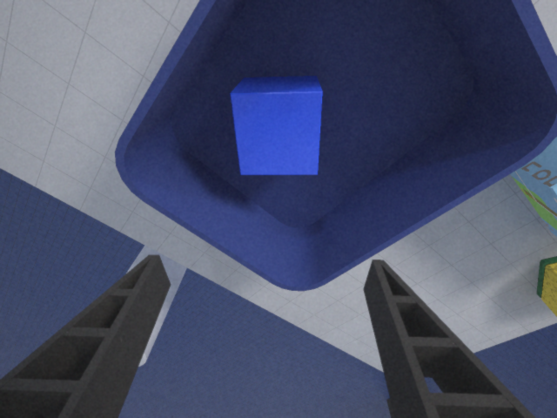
(1) Estimate depth: the block at (278, 124).
A. 0.145 m
B. 0.287 m
C. 0.567 m
D. 1.120 m
Solution: A.
(2) Given the spot at pixel (64, 225) and the bin at (384, 124), return the one farther from the camera.
A. the bin at (384, 124)
B. the spot at pixel (64, 225)
Solution: B.
(3) Depth check: is the spot at pixel (179, 251) in front of the spot at pixel (371, 162) from the camera's point of view?
A. No
B. Yes
Solution: A.
(4) The bin at (384, 124) to the block at (278, 124), how far?
A. 0.025 m
B. 0.047 m
C. 0.087 m
Solution: C.
